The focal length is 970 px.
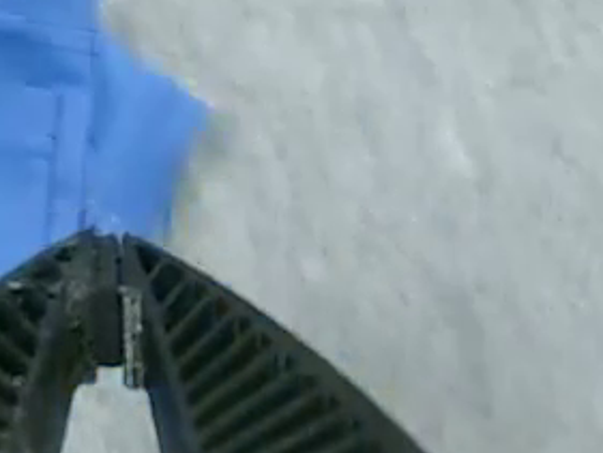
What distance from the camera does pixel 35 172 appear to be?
278mm

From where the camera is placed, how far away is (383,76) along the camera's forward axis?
34.5 centimetres

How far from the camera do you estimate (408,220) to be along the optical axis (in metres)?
0.346

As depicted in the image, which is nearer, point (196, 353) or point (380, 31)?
point (196, 353)

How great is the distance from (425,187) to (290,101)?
5.8 centimetres

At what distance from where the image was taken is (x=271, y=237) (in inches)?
12.74

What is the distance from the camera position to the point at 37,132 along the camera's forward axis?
27.9 cm

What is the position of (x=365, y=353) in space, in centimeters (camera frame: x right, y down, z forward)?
(2.1, 4.2, 33.6)

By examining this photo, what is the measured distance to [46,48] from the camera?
276 millimetres

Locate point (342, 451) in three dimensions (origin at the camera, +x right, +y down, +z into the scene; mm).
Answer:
(4, 21, 97)

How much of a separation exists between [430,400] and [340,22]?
0.132 metres

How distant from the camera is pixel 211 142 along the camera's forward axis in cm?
31.6

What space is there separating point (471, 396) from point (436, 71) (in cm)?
11.3

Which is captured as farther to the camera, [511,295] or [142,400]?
[511,295]

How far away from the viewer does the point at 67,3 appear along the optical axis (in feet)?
0.920

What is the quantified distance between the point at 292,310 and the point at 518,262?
0.090 meters

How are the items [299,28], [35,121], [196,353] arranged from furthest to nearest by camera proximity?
[299,28]
[35,121]
[196,353]

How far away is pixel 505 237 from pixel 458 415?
65 mm

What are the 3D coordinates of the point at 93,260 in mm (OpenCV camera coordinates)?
(-27, 5, 127)

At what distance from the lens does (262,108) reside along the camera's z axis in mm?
325

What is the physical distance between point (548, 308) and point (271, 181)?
0.115 meters

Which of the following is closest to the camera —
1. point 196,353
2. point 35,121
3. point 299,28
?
point 196,353

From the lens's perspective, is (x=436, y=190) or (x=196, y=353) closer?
(x=196, y=353)
